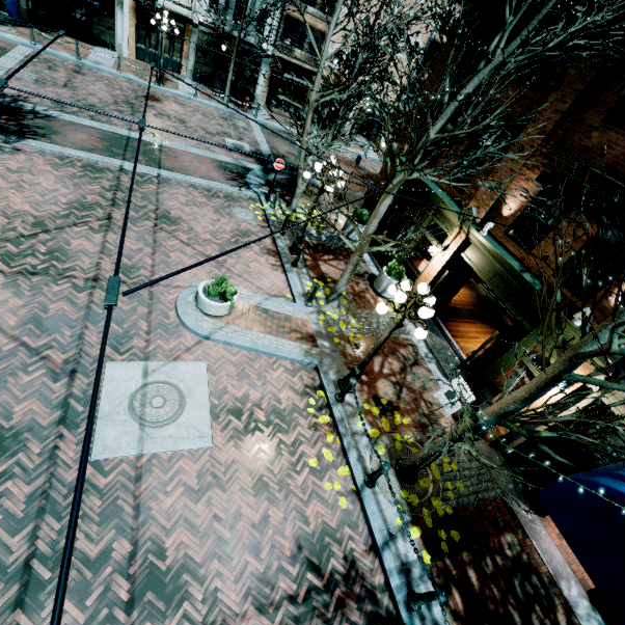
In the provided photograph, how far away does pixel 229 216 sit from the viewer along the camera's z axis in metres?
12.9

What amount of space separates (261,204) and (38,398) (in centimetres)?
1100

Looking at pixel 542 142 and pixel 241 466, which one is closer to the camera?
pixel 241 466

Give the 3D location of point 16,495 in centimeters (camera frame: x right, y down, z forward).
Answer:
(-452, 279, 504)

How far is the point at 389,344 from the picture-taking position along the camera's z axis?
10.9m

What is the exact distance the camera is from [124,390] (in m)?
6.72

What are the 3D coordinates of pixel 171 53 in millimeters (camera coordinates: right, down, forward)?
(-9695, -17867, 22445)

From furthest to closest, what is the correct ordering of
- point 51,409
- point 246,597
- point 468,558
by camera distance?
1. point 468,558
2. point 51,409
3. point 246,597

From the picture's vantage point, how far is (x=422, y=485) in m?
7.65

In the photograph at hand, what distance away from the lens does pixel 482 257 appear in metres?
10.0

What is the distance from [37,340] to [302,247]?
24.9 feet

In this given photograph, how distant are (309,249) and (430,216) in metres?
4.59

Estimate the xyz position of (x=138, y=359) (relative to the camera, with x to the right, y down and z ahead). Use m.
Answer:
(-3.86, 1.04, 7.33)

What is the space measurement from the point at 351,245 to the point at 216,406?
5556 mm

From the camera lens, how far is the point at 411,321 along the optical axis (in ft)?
22.2

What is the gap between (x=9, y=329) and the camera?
22.0ft

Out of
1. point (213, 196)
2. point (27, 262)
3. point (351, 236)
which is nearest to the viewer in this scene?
point (27, 262)

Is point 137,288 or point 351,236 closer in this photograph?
point 137,288

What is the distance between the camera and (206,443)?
21.7 feet

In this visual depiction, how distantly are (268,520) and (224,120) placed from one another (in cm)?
2185

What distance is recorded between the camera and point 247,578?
17.8 feet

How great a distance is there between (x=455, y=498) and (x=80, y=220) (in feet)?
40.8

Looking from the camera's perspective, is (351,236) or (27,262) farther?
(351,236)
